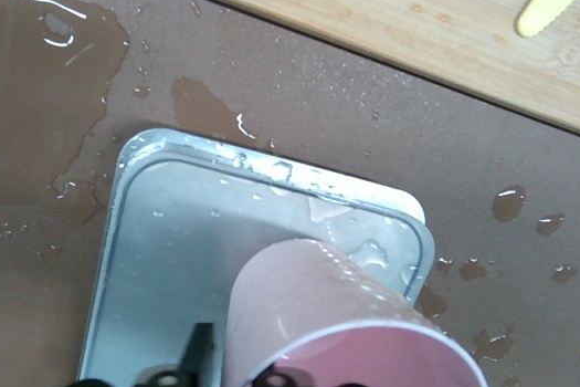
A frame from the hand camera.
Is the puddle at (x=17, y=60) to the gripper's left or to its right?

Left!

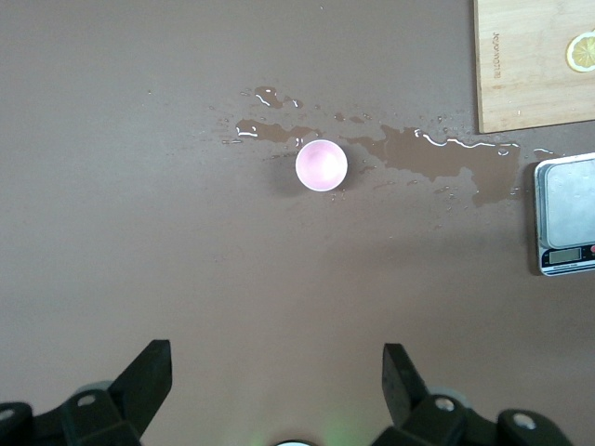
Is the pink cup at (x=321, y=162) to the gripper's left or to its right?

Right!

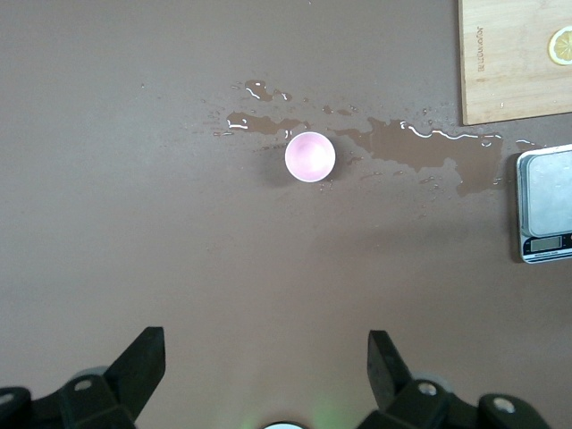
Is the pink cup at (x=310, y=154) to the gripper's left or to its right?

Right!

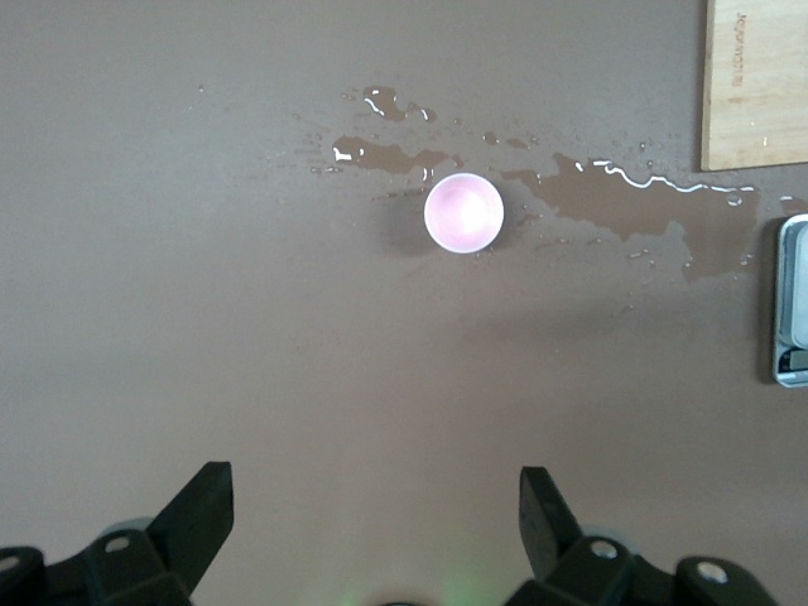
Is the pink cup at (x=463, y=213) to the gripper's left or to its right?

Right!

